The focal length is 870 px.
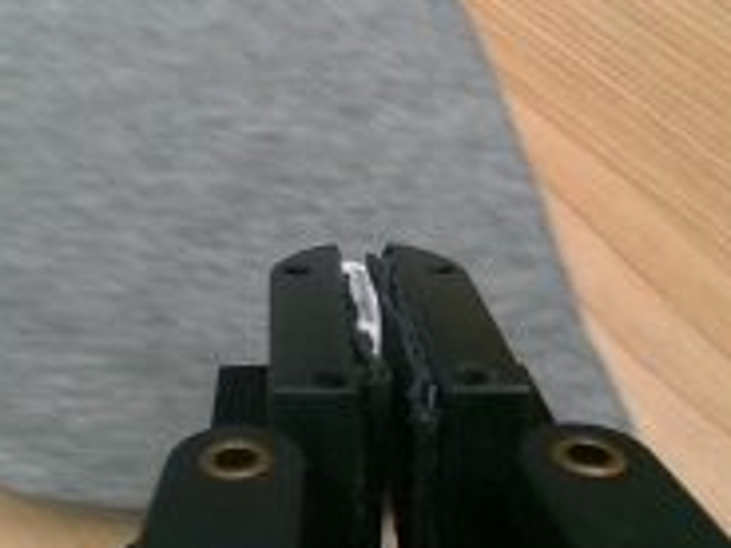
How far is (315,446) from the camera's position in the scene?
0.075 metres

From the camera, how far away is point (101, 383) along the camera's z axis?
11.9 cm

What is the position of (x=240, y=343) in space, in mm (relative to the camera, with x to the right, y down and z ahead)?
(-18, 10, 123)

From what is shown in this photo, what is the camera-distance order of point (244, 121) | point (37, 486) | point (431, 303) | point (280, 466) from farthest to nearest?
point (244, 121) > point (37, 486) > point (431, 303) > point (280, 466)

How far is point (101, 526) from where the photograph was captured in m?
0.113

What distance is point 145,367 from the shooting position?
0.396 feet

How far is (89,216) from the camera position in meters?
0.130

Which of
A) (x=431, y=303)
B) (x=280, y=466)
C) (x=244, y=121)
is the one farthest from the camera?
(x=244, y=121)

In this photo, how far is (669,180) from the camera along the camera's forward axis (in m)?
0.156

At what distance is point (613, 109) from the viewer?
0.162 metres

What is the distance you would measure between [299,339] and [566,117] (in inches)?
3.73

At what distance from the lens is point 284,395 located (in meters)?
0.073

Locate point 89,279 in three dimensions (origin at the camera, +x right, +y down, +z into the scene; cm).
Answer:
(-4.1, 0.1, 12.5)

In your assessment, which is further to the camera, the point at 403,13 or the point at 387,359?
the point at 403,13

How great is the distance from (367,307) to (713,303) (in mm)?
74

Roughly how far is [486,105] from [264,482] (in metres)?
0.104

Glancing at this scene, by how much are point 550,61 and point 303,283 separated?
0.303ft

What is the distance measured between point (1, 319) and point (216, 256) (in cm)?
3.3

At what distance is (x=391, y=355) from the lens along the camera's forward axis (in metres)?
0.088

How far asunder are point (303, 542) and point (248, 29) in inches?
4.40

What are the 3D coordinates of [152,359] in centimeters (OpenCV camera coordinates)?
(-3.1, 1.2, 12.2)

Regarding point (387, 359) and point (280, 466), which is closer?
point (280, 466)

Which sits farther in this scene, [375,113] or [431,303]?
[375,113]
